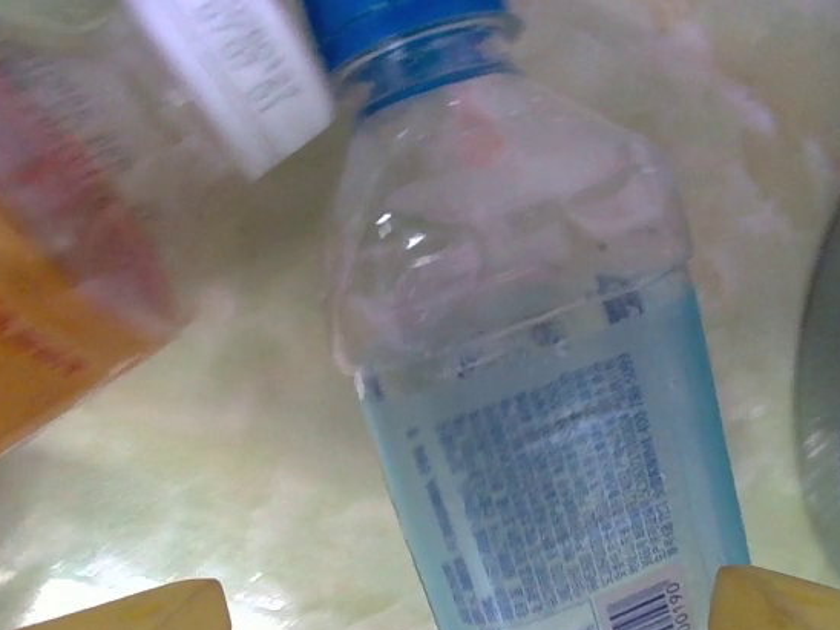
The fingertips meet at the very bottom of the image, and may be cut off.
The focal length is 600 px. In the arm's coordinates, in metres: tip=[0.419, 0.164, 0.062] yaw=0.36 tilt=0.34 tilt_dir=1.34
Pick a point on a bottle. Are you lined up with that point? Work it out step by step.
Bottle: pixel (552, 445)
Where the gripper would land: (467, 602)
Gap right in the image: about 0.011 m
Gap up in the image: about 0.027 m
Image right, in the arm's axes = (cos(yaw), sin(yaw)) = (cos(0.36), sin(0.36)) = (0.936, 0.352)
Image up, in the arm's axes = (-sin(yaw), cos(yaw)) = (-0.352, 0.936)
Move = gap right * image right + gap up * image up = 0.011 * (0.936, 0.352) + 0.027 * (-0.352, 0.936) = (0.001, 0.029) m
Target = tip + move = (0.419, 0.164) + (0.001, 0.029) = (0.420, 0.193) m
Distance to move = sqrt(0.001^2 + 0.029^2) = 0.029 m
Lined up (within 0.02 m)? 0.029 >= 0.02, so no
